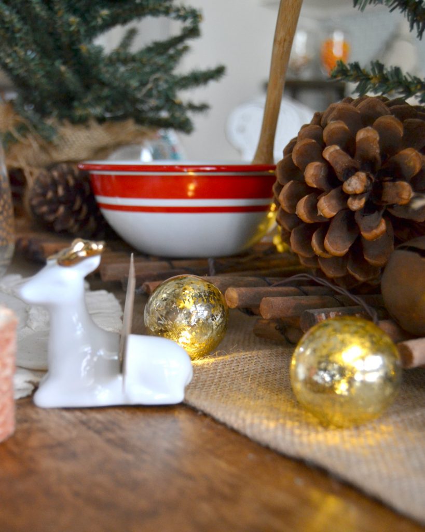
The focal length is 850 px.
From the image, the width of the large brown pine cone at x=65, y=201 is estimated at 7.1 centimeters.
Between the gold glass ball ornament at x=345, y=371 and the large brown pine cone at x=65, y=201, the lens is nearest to the gold glass ball ornament.
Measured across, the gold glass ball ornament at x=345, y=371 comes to 5.1 centimeters.
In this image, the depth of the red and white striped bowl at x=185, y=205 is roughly 57.7 centimeters.
